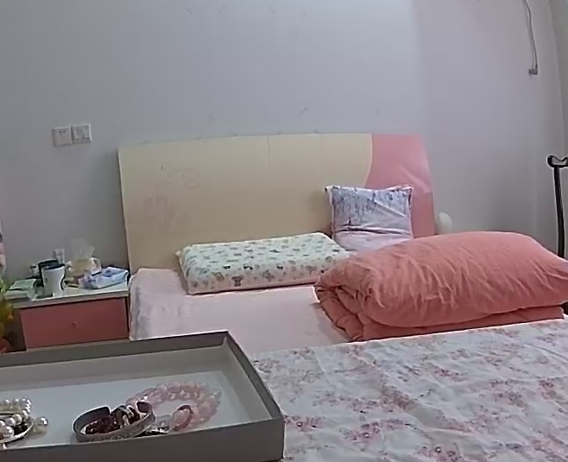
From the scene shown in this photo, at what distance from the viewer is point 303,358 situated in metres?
0.559

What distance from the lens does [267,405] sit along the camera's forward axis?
15.66 inches

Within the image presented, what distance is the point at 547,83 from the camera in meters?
2.910

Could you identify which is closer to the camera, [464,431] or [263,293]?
[464,431]

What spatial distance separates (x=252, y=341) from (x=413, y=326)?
453 mm

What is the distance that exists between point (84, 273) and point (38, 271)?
30.5 centimetres

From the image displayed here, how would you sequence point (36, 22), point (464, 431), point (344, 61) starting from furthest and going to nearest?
point (344, 61), point (36, 22), point (464, 431)

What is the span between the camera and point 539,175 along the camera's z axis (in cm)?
294.6

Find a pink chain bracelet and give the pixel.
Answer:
[178, 401]

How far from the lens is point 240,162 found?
2.370m

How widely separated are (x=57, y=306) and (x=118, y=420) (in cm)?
171.5

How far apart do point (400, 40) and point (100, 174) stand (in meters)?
1.654

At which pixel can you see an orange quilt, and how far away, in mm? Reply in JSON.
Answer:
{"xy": [446, 279], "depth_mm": 1341}

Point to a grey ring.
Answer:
(111,421)

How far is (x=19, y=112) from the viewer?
7.053 feet

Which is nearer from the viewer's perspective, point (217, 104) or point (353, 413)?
point (353, 413)

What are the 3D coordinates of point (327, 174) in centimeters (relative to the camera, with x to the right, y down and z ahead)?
(20.8, -26.5, 247.7)

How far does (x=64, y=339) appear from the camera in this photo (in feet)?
6.402

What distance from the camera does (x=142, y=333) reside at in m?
1.555

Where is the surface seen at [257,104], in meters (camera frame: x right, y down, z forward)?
(-0.102, -0.590, 2.444)
